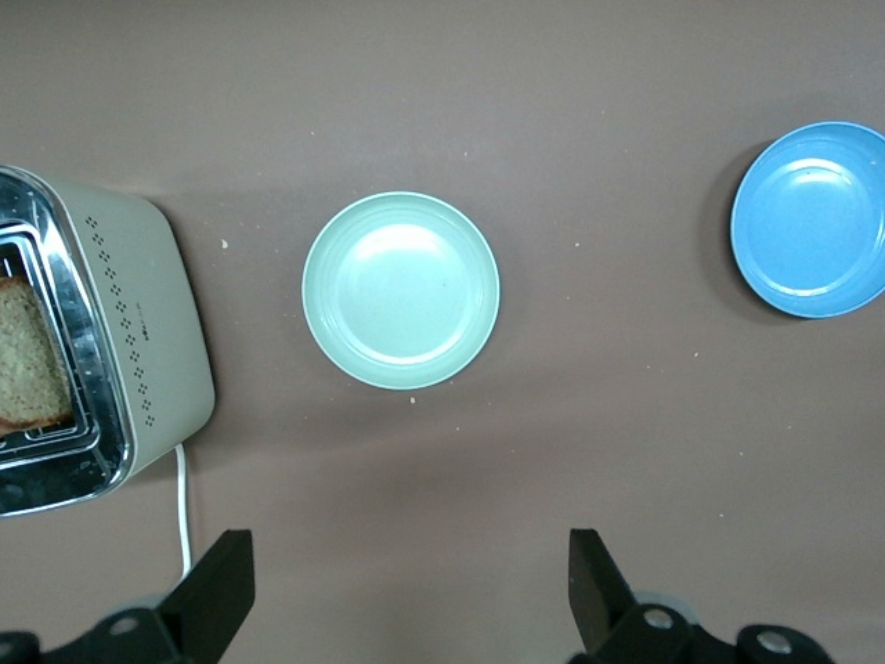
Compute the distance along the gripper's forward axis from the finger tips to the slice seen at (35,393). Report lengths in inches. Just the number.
8.3
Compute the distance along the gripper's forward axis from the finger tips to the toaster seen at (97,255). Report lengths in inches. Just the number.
9.6
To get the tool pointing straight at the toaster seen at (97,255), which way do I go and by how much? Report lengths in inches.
left: 9.9, up: 4.1
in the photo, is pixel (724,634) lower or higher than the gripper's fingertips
lower
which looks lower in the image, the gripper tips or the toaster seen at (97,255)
the gripper tips
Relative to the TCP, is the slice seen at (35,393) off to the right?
nope
